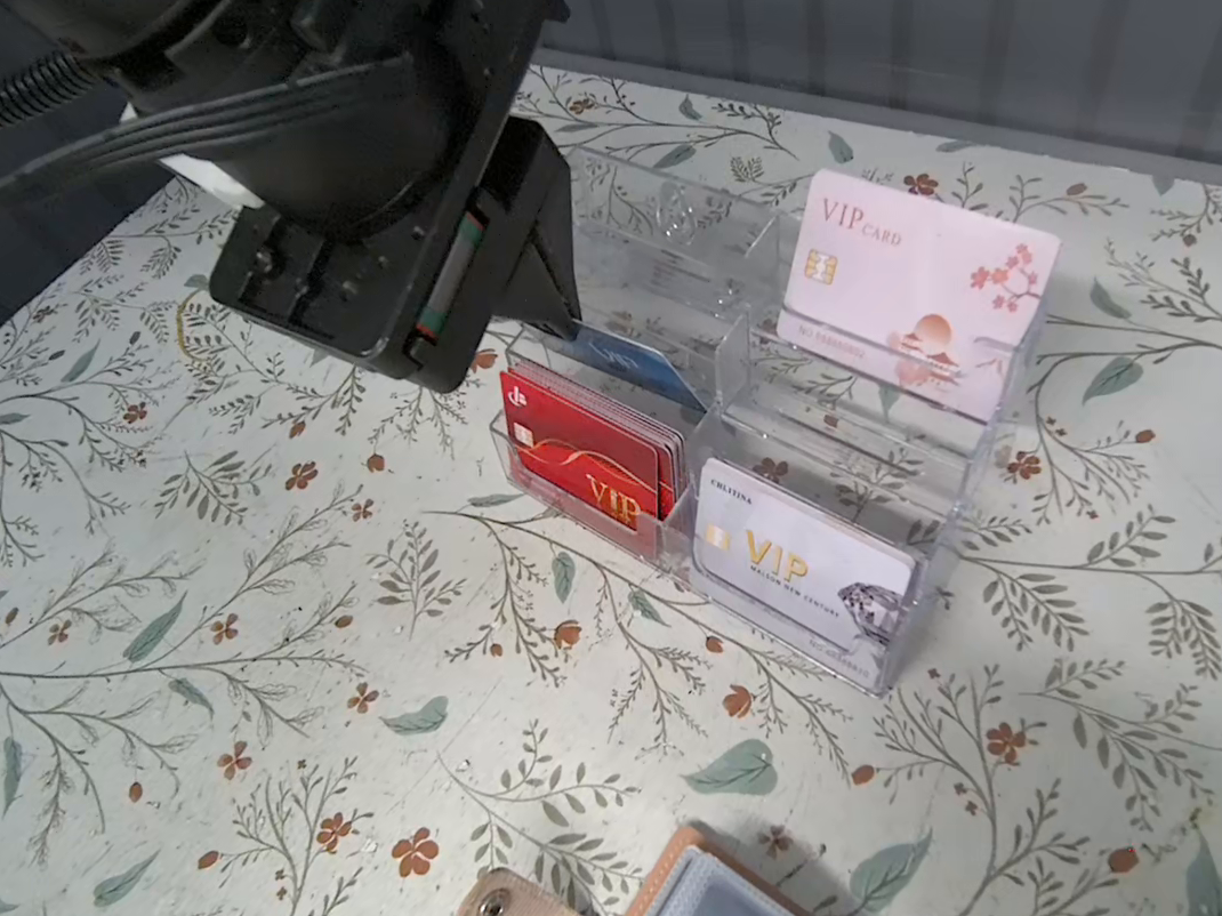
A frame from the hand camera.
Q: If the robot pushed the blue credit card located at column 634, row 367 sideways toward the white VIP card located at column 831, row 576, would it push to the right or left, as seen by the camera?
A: right
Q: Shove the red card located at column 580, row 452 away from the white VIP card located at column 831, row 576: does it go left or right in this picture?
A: left
